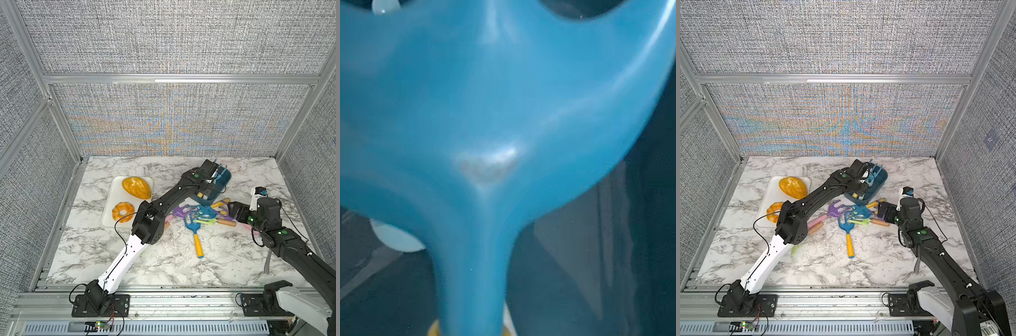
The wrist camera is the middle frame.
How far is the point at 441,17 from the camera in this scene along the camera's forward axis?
60mm

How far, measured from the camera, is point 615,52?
70 mm

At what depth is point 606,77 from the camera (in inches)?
2.72

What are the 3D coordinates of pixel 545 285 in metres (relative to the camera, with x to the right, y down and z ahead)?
(0.013, 0.041, 0.140)

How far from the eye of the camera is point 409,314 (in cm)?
13.4

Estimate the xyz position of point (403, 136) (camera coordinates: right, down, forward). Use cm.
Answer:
(-1.7, -0.5, 6.1)

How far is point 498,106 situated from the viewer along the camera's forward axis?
6.2 centimetres

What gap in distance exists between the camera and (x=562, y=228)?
146 millimetres

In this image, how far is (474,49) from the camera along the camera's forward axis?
6.0 centimetres

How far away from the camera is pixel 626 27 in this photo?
0.07 m

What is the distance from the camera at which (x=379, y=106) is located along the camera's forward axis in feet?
0.20

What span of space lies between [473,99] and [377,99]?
0.61 inches

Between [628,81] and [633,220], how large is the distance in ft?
0.28

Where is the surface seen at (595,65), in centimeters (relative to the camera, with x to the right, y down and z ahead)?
(1.4, -1.6, 6.8)

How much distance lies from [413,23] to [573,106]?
29 millimetres
